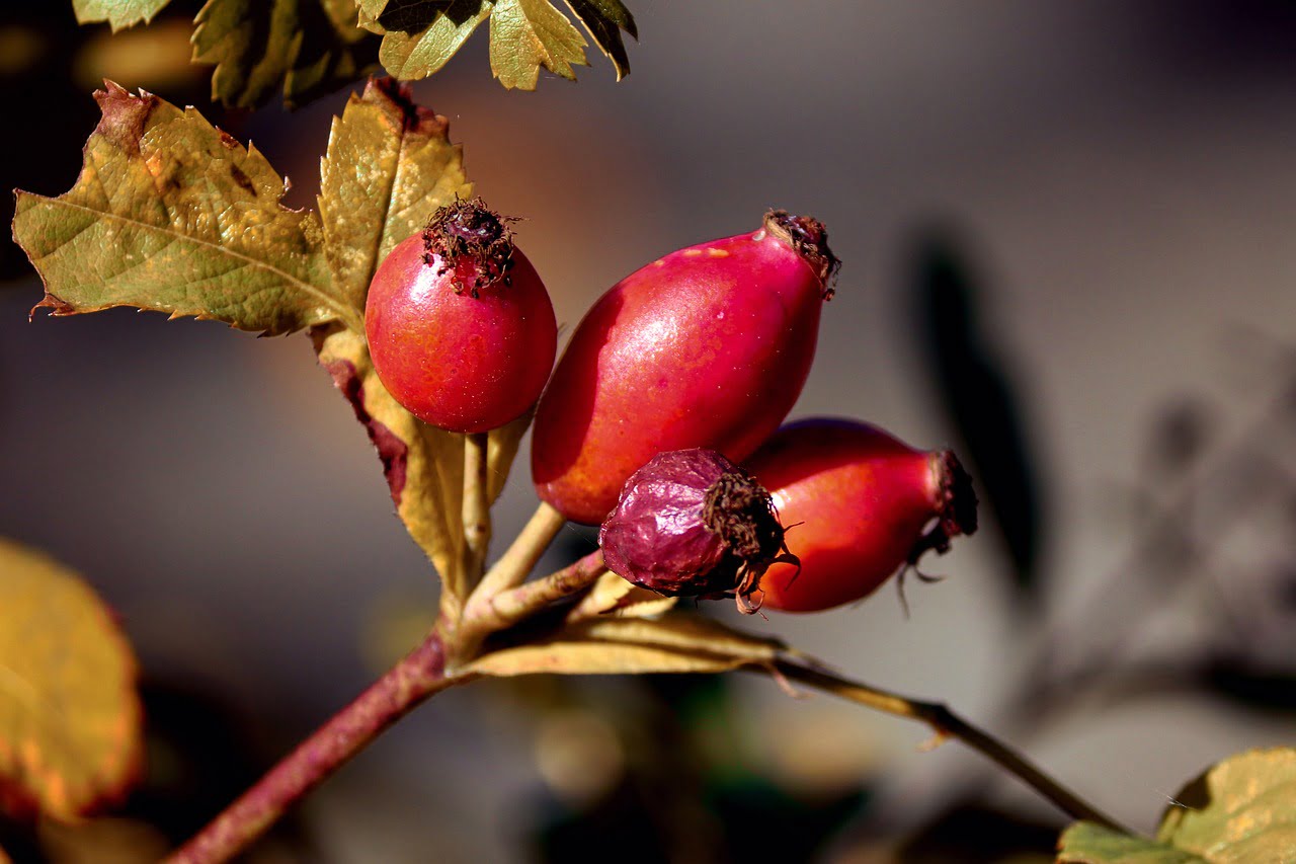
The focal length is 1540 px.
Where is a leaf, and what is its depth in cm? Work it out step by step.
Pixel: (176, 226)
Edge pixels: (18, 192), (357, 312)
Size in the image = √((357 − 18)² + (312 − 192)²) = 360 px
Actual size ≈ 2.1 cm
Depth = focal length × actual size ÷ size in the image = 1540 × 2.1 ÷ 360 = 9.0 cm
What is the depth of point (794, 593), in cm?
9.5
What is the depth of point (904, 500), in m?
0.095
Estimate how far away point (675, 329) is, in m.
0.085
